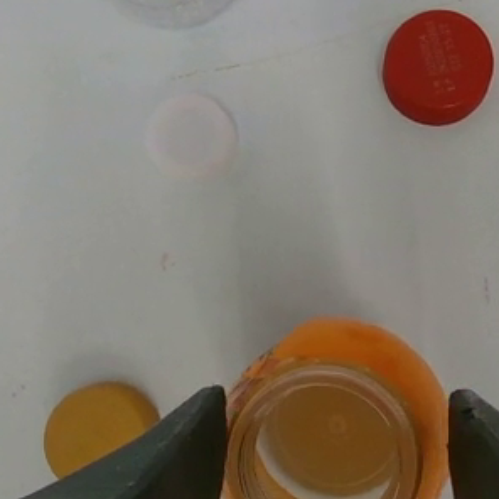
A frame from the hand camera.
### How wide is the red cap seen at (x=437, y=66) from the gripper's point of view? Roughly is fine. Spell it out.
Four centimetres

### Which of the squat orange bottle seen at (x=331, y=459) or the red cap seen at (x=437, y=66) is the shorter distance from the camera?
The squat orange bottle

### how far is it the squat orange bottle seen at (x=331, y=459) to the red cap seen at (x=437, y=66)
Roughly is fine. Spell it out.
Sixteen centimetres

